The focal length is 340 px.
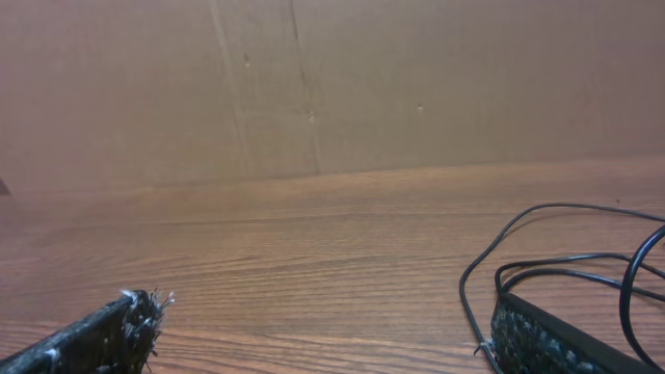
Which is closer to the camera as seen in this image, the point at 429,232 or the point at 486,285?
the point at 486,285

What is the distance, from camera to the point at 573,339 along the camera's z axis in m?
0.067

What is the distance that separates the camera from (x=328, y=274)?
39.0 cm

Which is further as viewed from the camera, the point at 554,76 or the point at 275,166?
the point at 275,166

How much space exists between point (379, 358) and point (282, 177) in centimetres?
44.9

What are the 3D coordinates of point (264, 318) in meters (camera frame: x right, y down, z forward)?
(-0.067, 0.137, 0.345)

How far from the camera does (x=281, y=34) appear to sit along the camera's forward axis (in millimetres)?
568

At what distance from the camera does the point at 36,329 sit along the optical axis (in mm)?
382

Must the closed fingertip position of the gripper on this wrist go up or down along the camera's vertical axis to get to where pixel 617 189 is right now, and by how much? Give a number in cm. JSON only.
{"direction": "up", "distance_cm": 2.9}

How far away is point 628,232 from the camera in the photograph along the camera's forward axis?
1.233ft

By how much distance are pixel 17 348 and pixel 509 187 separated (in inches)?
25.47

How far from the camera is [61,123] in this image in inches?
28.72

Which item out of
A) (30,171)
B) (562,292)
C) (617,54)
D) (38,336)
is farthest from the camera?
(30,171)

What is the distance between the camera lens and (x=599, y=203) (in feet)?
1.428

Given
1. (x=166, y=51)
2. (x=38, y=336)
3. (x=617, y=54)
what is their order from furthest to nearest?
1. (x=166, y=51)
2. (x=617, y=54)
3. (x=38, y=336)

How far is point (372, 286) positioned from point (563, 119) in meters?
0.436

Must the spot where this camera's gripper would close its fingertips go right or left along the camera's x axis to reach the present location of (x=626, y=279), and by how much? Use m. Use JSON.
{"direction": "right", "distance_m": 0.190}

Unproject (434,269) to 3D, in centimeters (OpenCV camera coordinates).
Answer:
(11.6, 9.3, 37.2)

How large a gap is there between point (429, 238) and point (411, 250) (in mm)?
34

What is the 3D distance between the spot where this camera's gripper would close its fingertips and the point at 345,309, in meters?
0.262

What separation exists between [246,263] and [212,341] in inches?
4.71

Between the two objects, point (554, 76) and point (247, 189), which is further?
point (247, 189)

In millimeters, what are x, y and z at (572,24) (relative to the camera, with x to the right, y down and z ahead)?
(352, -234, 484)

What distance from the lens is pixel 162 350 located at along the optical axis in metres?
0.327

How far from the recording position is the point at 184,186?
72.0cm

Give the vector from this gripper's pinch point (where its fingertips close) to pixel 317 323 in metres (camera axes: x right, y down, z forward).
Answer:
(-0.012, 0.100, 0.234)

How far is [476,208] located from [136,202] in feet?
2.081
